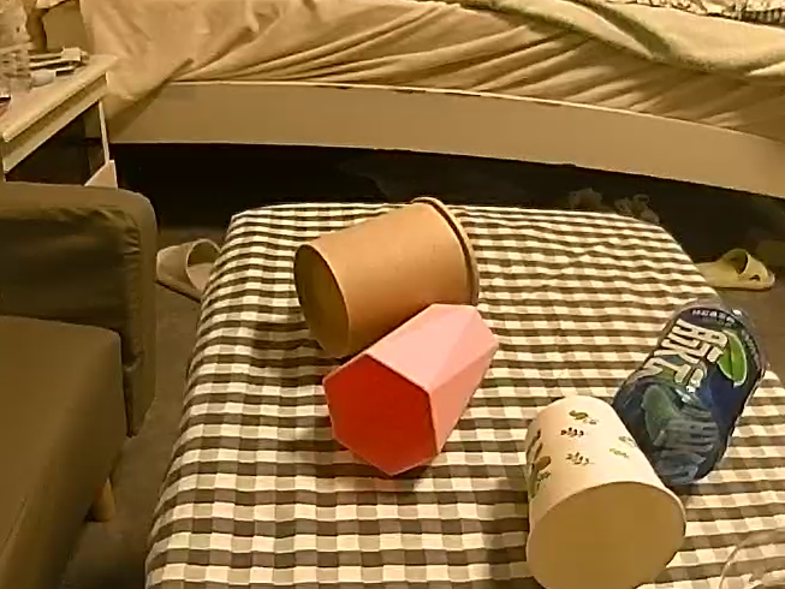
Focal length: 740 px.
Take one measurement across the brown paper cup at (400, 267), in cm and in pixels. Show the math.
Physical span ≈ 11.2 cm
Endpoints: (300, 310), (465, 241)
Span in pixels = sqrt((465 - 300)^2 + (310 - 241)^2) = 179 px
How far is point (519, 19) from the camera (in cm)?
131.0
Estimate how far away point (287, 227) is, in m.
0.601
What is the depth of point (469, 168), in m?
1.635
